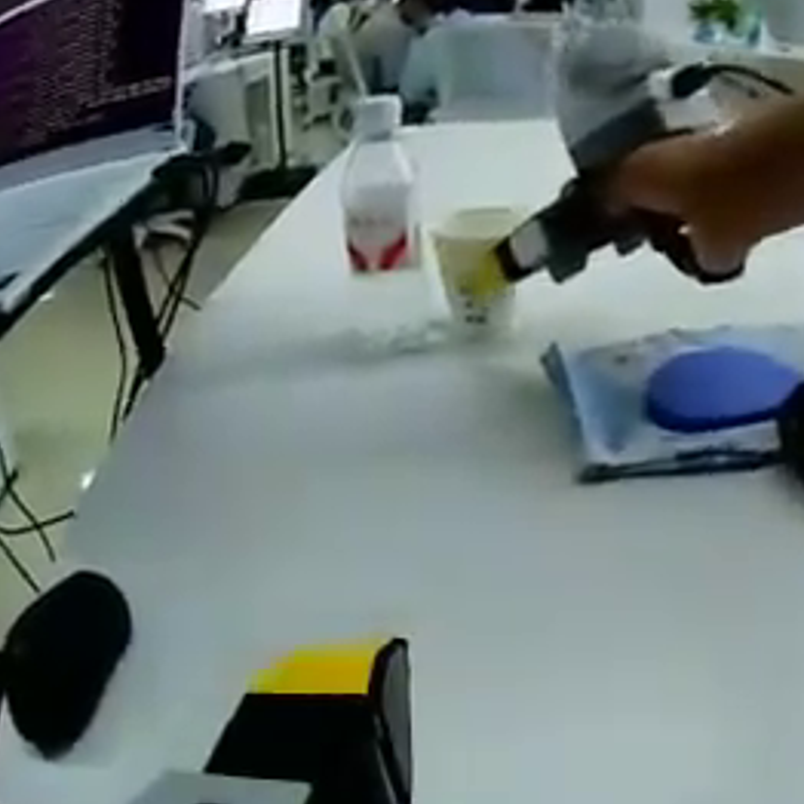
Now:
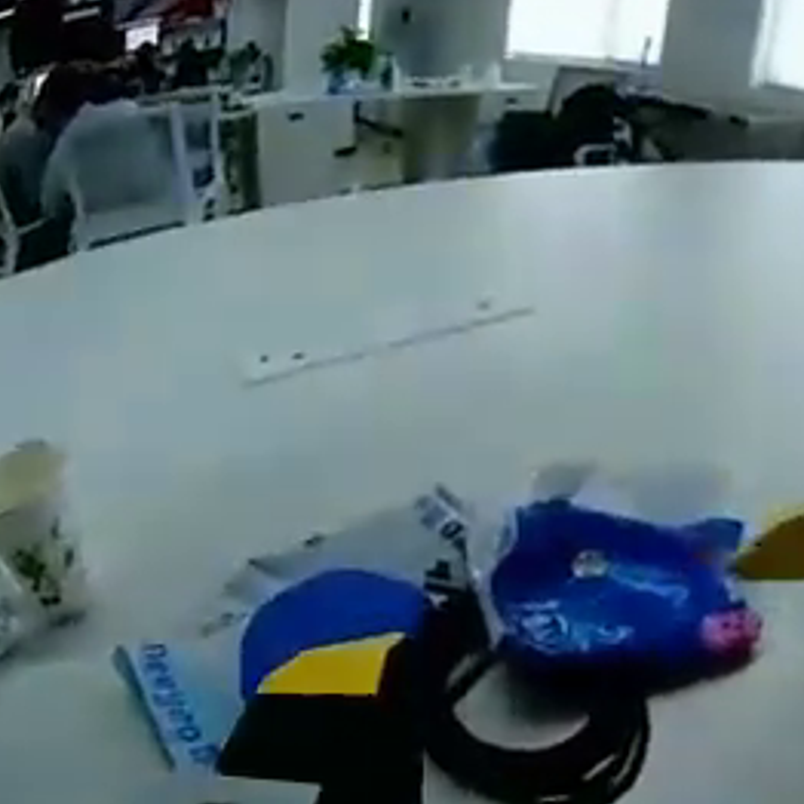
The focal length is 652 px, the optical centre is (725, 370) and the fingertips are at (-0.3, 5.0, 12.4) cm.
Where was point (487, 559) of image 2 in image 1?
out of view
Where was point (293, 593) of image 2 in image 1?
[700, 354]
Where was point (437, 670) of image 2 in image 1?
out of view
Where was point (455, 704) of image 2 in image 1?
out of view
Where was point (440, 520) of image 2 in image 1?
out of view
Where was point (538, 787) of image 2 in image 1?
out of view
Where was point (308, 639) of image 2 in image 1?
[712, 381]
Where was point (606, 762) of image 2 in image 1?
out of view
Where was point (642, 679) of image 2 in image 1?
out of view
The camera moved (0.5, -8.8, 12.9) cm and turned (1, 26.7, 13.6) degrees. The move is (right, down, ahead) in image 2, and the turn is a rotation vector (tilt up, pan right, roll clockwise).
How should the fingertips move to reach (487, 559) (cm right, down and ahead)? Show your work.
Match in image 1: out of view, so can't triangulate
Estimated depth: about 26.5 cm
Right of the camera: about -10.5 cm
Down from the camera: about 8.3 cm
Offset = (right, down, depth) - fingertips = (-10.5, 8.3, 26.5) - (-0.3, 5.0, 12.4) = (-10.2, 3.3, 14.1) cm
Is that point where the fingertips would close? no
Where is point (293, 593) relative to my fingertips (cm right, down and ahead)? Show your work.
Match in image 1: (700, 354)
Lens distortion: too large to triangulate
Estimated depth: about 25.8 cm
Right of the camera: about -21.6 cm
Down from the camera: about 11.1 cm
Offset = (right, down, depth) - fingertips = (-21.6, 11.1, 25.8) - (-0.3, 5.0, 12.4) = (-21.3, 6.1, 13.4) cm
Is that point where the fingertips would close? no
